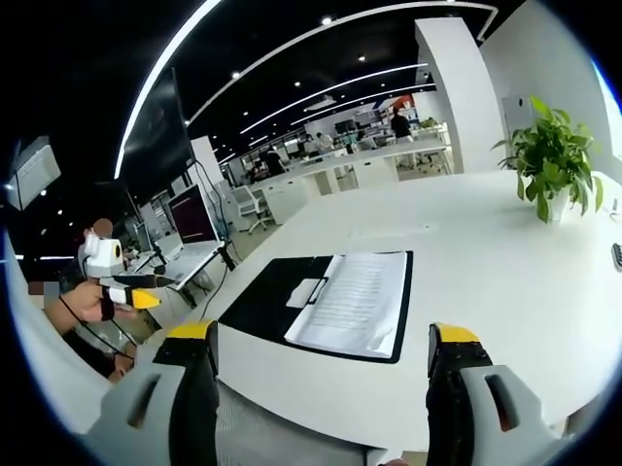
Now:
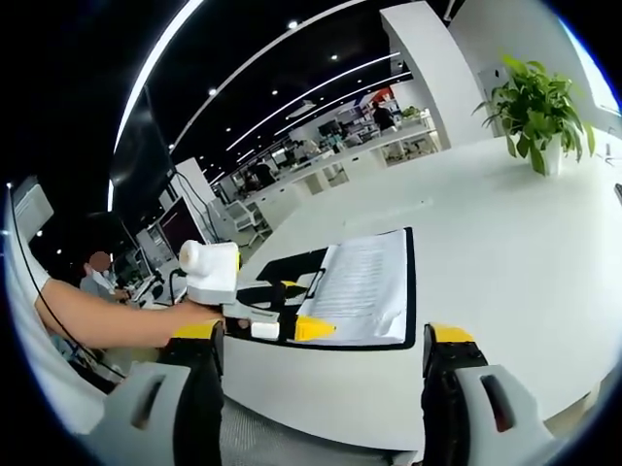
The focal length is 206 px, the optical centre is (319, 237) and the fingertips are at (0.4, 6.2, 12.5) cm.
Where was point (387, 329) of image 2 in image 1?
[378, 345]
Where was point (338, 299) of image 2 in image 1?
[337, 310]
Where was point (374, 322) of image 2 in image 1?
[367, 337]
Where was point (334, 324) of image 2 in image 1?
[332, 333]
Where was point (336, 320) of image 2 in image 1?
[334, 329]
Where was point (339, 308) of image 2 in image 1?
[337, 318]
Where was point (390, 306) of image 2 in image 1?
[383, 324]
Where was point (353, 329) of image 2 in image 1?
[348, 340]
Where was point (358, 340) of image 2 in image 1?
[351, 350]
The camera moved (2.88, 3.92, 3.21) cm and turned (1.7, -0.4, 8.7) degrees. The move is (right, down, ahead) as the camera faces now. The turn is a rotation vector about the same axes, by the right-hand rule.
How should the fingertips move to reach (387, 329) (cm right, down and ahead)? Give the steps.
Match in image 1: (378, 345)
Lens distortion: too large to triangulate
Depth by eye: about 26.0 cm
Right of the camera: about 9.7 cm
Down from the camera: about 13.1 cm
Offset = (right, down, depth) - fingertips = (9.7, 13.1, 26.0) - (0.4, 6.2, 12.5) = (9.3, 6.9, 13.5) cm
If I closed now, would that point be between the fingertips? no
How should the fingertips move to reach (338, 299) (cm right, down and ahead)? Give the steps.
Match in image 1: (337, 310)
Lens distortion: too large to triangulate
Depth by eye: about 37.0 cm
Right of the camera: about 3.6 cm
Down from the camera: about 11.6 cm
Offset = (right, down, depth) - fingertips = (3.6, 11.6, 37.0) - (0.4, 6.2, 12.5) = (3.2, 5.4, 24.5) cm
If I closed now, would that point be between the fingertips? no
